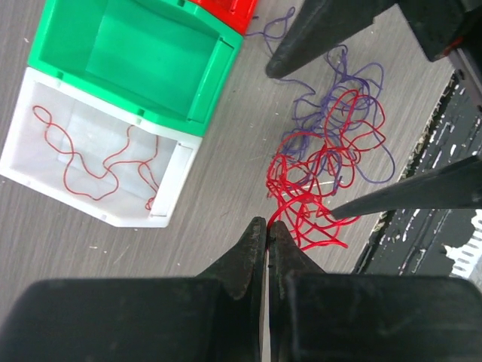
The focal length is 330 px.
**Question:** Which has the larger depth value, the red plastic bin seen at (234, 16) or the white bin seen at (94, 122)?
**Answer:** white bin

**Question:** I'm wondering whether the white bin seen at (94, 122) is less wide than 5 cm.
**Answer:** nope

